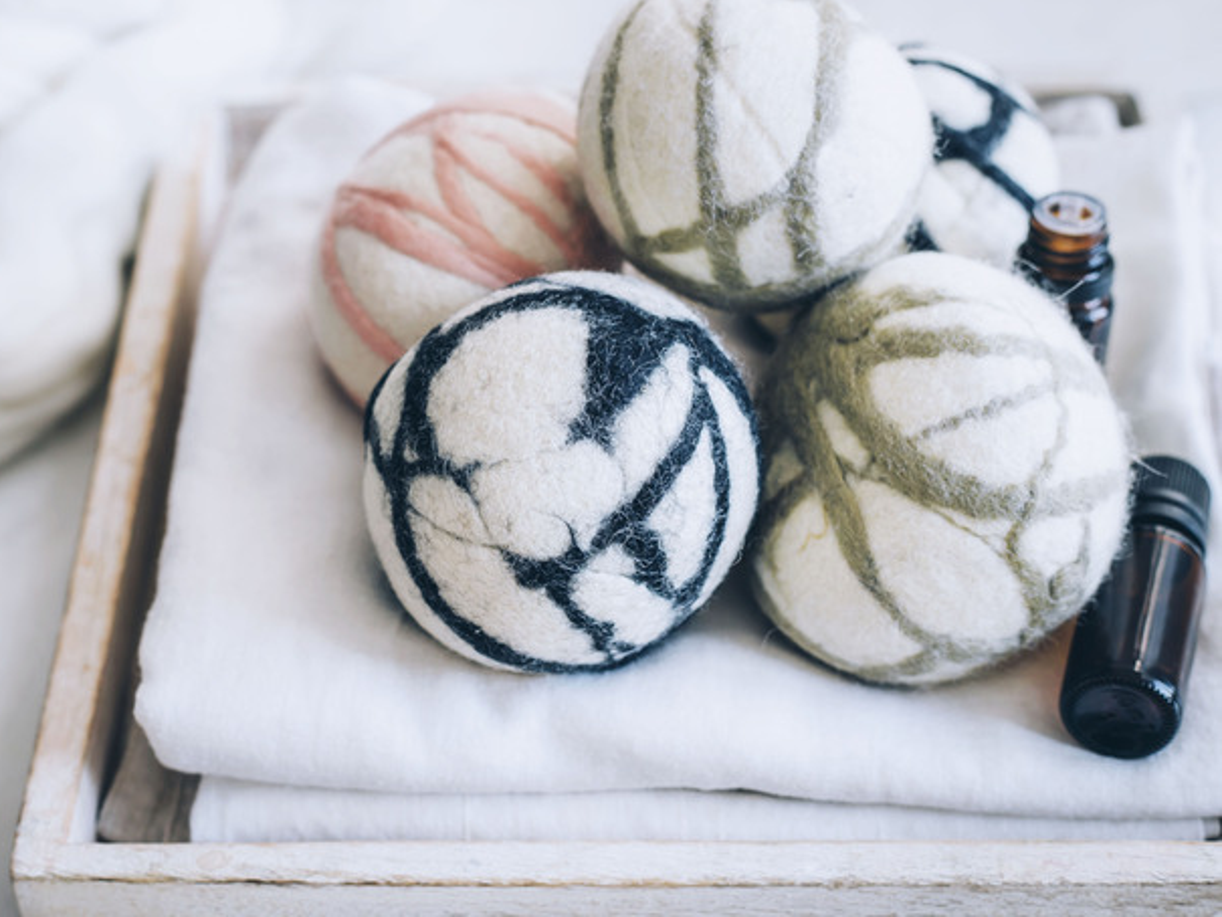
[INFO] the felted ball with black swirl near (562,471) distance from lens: 29.4 cm
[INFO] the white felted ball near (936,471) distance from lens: 29.7 cm
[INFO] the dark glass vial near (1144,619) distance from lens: 31.0 cm
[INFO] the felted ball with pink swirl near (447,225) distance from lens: 33.9 cm
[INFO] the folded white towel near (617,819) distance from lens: 32.1 cm
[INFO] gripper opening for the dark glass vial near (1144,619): 1.9 cm
